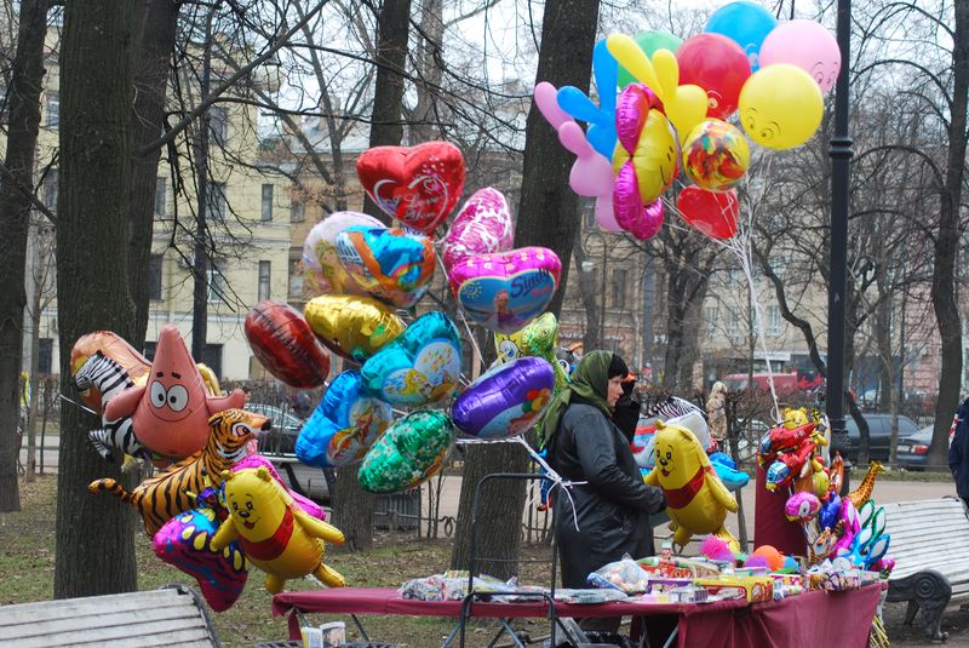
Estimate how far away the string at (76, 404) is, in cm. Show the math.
Opposite edges: (58, 395), (97, 414)
Actual size ≈ 16.8 cm
Size in the image = √((97 − 58)² + (414 − 395)²) = 43 px
Focal length ≈ 2820 px
Distance from the camera = focal length × actual size / size in the image = 2820 × 16.8 / 43 = 1101.8 cm
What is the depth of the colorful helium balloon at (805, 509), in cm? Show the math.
Opposite edges: (785, 506), (821, 506)
Actual size ≈ 13.8 cm
Size in the image = 821 − 785 = 36 px
Distance from the camera = focal length × actual size / size in the image = 2820 × 13.8 / 36 = 1081.0 cm
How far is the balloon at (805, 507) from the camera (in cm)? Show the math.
Opposite edges: (784, 507), (820, 507)
Actual size ≈ 13.8 cm
Size in the image = 820 − 784 = 36 px
Distance from the camera = focal length × actual size / size in the image = 2820 × 13.8 / 36 = 1081.0 cm
